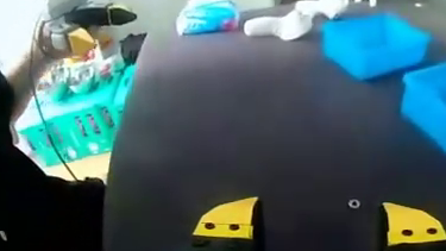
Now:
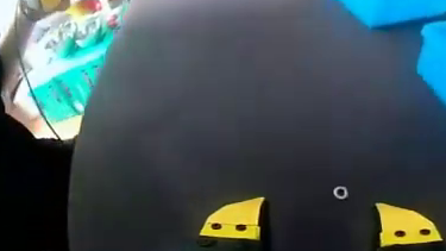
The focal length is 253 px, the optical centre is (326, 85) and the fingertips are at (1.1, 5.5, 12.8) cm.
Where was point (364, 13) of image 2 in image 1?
[354, 69]
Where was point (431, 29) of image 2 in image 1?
[410, 77]
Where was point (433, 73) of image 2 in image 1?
[415, 111]
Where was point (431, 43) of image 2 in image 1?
[411, 88]
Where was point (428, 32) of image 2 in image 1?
[408, 80]
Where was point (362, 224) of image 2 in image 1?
[365, 224]
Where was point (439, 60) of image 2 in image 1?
[419, 101]
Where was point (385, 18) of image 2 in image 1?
[372, 71]
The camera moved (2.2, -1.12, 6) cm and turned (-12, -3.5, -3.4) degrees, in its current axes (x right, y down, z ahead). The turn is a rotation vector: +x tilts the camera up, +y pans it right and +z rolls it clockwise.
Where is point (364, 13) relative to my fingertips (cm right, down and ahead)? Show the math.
In image 1: (354, 69)
Lens distortion: too large to triangulate
Estimated depth ≈ 30.6 cm
Right of the camera ≈ 4.8 cm
Down from the camera ≈ -9.0 cm
Offset = (right, down, depth) - fingertips = (4.8, -9.0, 30.6) - (1.1, 5.5, 12.8) = (3.7, -14.5, 17.8) cm
Between the fingers? no
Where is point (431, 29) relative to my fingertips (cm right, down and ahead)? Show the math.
In image 1: (410, 77)
Lens distortion: too large to triangulate
Estimated depth ≈ 22.2 cm
Right of the camera ≈ 10.0 cm
Down from the camera ≈ -5.4 cm
Offset = (right, down, depth) - fingertips = (10.0, -5.4, 22.2) - (1.1, 5.5, 12.8) = (8.9, -10.9, 9.4) cm
Between the fingers? no
